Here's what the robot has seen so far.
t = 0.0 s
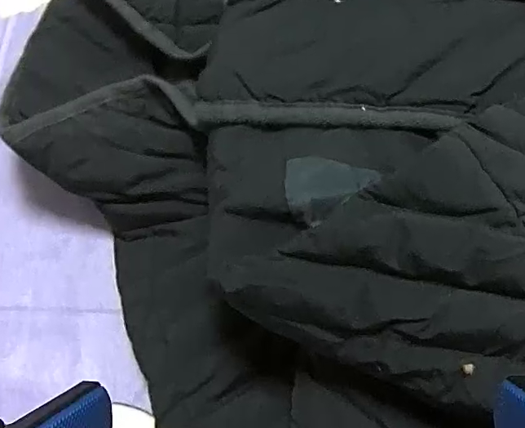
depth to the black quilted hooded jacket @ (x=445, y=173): 20.1cm.
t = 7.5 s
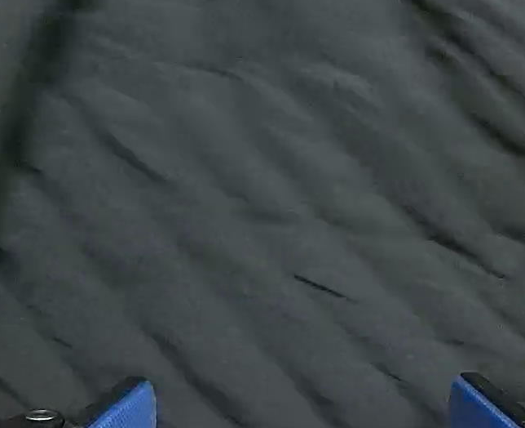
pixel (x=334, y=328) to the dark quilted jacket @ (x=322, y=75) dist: 10.0cm.
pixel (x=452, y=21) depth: 26.2cm.
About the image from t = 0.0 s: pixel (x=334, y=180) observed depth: 25.4cm.
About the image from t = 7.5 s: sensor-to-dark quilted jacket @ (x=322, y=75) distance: 23.6cm.
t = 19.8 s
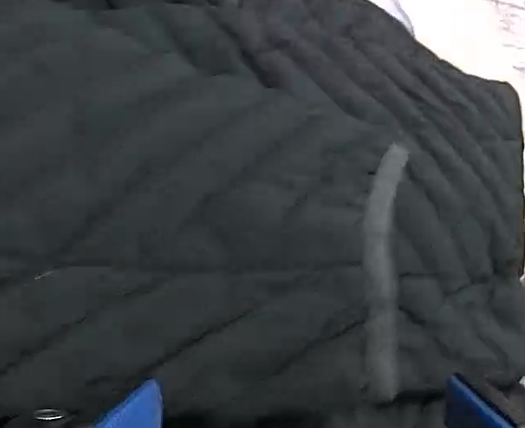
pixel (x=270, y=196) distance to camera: 22.0cm.
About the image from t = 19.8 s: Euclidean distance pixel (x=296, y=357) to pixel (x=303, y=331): 1.0cm.
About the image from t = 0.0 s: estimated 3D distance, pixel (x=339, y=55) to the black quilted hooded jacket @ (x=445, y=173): 10.5cm.
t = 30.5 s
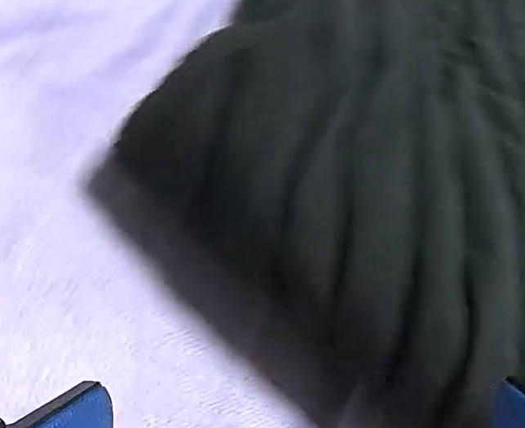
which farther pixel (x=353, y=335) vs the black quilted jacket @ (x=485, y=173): The black quilted jacket @ (x=485, y=173).
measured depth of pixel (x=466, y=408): 16.9cm.
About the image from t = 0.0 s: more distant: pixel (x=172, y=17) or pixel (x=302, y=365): Pixel (x=172, y=17).
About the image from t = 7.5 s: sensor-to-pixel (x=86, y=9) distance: 22.4cm.
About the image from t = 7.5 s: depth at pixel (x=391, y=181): 22.4cm.
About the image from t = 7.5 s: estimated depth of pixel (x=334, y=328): 19.6cm.
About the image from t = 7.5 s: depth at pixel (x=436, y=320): 20.4cm.
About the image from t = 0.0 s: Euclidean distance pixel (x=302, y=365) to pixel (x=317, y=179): 7.9cm.
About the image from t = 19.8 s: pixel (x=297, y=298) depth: 21.9cm.
